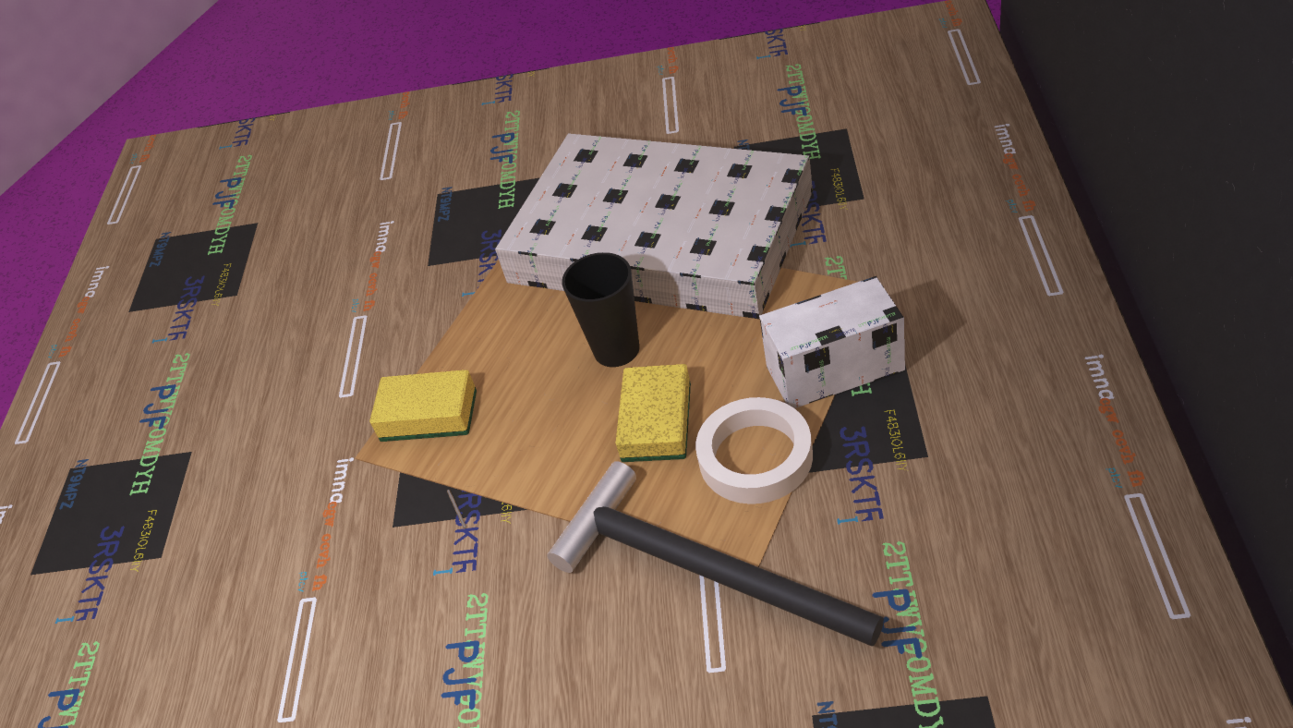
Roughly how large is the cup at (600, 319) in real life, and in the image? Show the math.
Actual size ≈ 11.5 cm
Edges: (593, 253), (606, 366)
Size in pixels = √((606 - 593)² + (366 - 253)²) = 114 px
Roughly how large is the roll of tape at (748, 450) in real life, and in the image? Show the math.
Actual size ≈ 10.5 cm
Edges: (697, 458), (811, 442)
Size in pixels = √((811 - 697)² + (458 - 442)²) = 115 px
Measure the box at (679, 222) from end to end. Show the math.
Actual size ≈ 30.3 cm
Edges: (525, 200), (792, 238)
Size in pixels = √((792 - 525)² + (238 - 200)²) = 270 px
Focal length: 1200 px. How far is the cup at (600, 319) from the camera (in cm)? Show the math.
Distance = focal length · actual size / size in pixels = 1200 · 11.5 / 114 = 121.1 cm
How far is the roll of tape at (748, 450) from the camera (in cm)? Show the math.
Distance = focal length · actual size / size in pixels = 1200 · 10.5 / 115 = 109.6 cm
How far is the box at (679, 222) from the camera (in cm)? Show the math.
Distance = focal length · actual size / size in pixels = 1200 · 30.3 / 270 = 134.7 cm
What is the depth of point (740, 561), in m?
1.017
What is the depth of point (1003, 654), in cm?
94.7
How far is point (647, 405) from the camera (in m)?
1.145
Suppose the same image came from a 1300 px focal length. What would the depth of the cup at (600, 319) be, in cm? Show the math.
Distance = focal length · actual size / size in pixels = 1300 · 11.5 / 114 = 131.1 cm
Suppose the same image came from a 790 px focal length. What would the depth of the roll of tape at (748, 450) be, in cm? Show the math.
Distance = focal length · actual size / size in pixels = 790 · 10.5 / 115 = 72.1 cm
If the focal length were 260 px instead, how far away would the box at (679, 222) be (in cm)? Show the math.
Distance = focal length · actual size / size in pixels = 260 · 30.3 / 270 = 29.2 cm
